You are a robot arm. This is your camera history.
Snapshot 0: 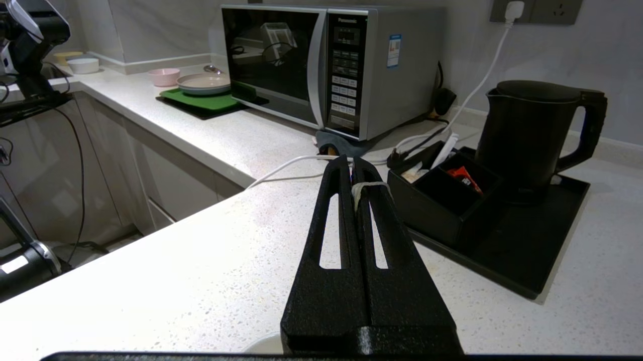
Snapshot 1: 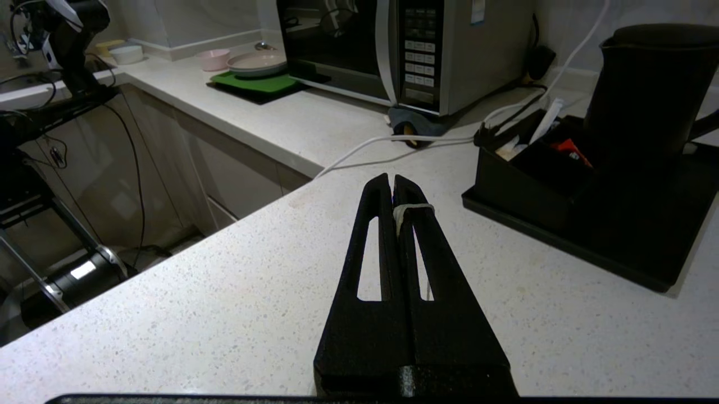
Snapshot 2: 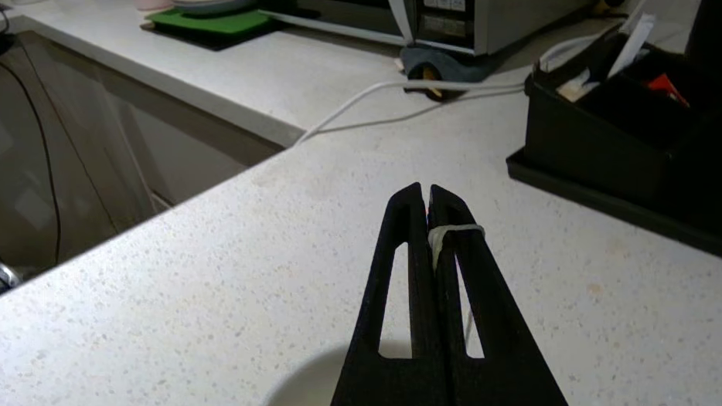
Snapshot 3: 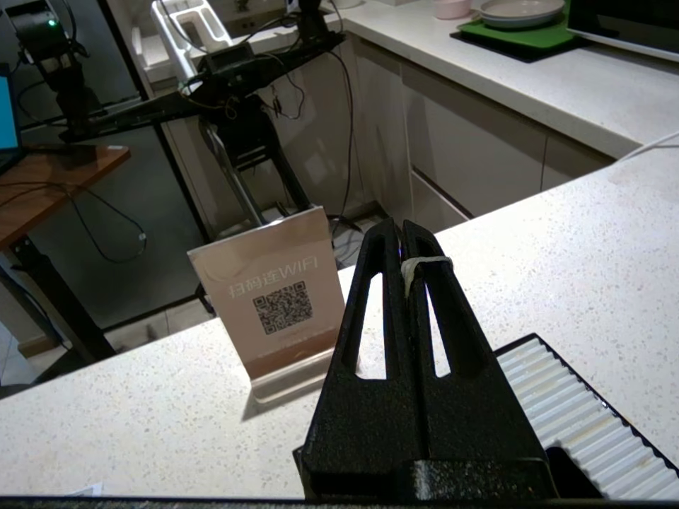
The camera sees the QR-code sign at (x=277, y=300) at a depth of 0.382 metres.
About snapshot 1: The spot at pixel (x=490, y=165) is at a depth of 0.446 metres.
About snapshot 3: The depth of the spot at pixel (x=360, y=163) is 1.831 metres.
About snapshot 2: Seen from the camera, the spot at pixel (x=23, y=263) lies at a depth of 1.513 metres.
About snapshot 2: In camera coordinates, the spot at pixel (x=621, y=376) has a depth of 0.285 metres.
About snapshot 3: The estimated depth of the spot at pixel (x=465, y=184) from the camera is 1.191 metres.
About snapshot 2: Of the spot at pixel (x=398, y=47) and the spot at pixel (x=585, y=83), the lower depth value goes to the spot at pixel (x=585, y=83).
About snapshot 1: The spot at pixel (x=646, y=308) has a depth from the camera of 0.352 metres.
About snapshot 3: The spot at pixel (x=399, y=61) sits 1.282 metres from the camera.
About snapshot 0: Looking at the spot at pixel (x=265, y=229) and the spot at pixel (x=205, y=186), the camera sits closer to the spot at pixel (x=265, y=229).
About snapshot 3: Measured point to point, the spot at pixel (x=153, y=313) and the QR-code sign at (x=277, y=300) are 1.561 metres apart.
